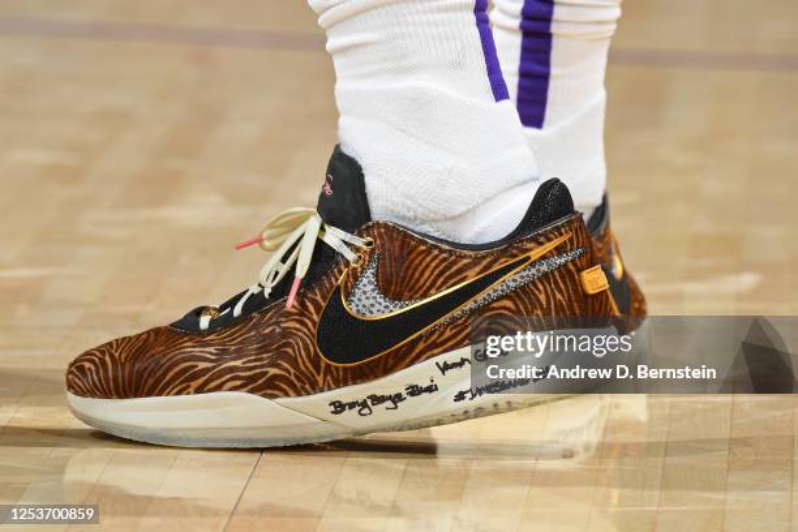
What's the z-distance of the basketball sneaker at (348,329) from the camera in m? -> 1.35 m
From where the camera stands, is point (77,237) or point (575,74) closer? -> Point (575,74)
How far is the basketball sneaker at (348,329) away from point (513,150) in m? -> 0.14 m
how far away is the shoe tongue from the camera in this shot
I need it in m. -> 1.36 m
